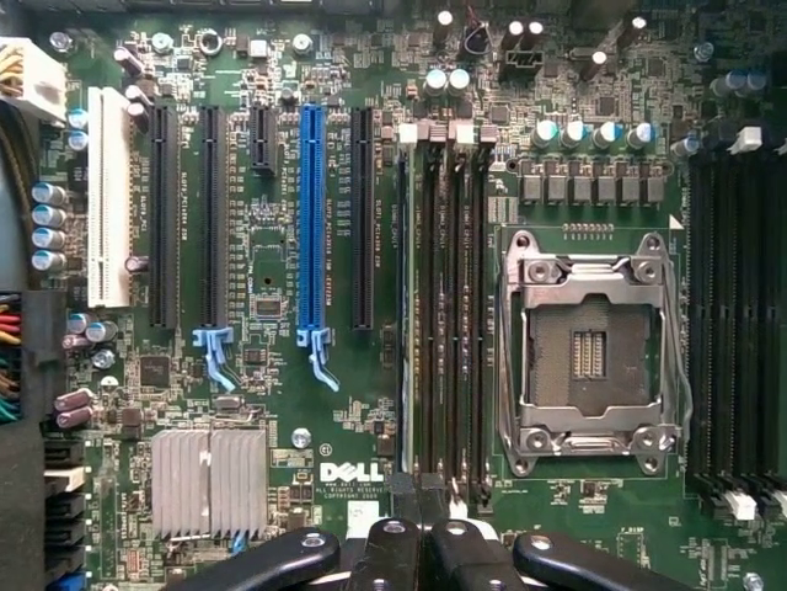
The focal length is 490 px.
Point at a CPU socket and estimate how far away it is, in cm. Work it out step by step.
Position in the image: (588, 345)
Edge pixels: (589, 255), (589, 454)
Span in pixels = 454 − 255 = 199 px
Physical span ≈ 8.3 cm
Distance from the camera = focal length × physical span / span in pixels = 490 × 8.3 / 199 = 20.4 cm
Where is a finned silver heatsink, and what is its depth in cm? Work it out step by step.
Position in the image: (209, 473)
Edge pixels: (153, 483), (266, 483)
Span in pixels = 266 − 153 = 113 px
Physical span ≈ 4.4 cm
Distance from the camera = focal length × physical span / span in pixels = 490 × 4.4 / 113 = 19.1 cm
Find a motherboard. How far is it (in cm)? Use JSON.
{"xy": [465, 245], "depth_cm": 20.3}
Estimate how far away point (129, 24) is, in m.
0.201
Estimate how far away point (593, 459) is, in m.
0.206
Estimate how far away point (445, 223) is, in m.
0.202
